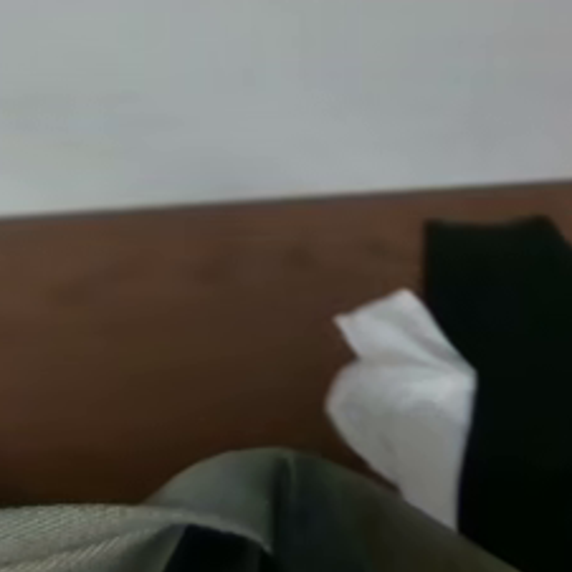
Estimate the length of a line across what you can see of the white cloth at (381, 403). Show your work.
True size ≈ 11.6 cm
Endpoints: (327, 396), (470, 415)
Size in pixels = √((470 - 327)² + (415 - 396)²) = 144 px
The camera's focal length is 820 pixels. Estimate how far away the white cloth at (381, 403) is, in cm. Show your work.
Depth = focal length × true size / size in pixels = 820 × 11.6 / 144 = 66.1 cm
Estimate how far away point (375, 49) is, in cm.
74.5
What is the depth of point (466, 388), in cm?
66.2
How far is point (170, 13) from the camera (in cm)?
69.9
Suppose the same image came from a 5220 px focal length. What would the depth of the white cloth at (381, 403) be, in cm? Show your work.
Depth = focal length × true size / size in pixels = 5220 × 11.6 / 144 = 420.5 cm
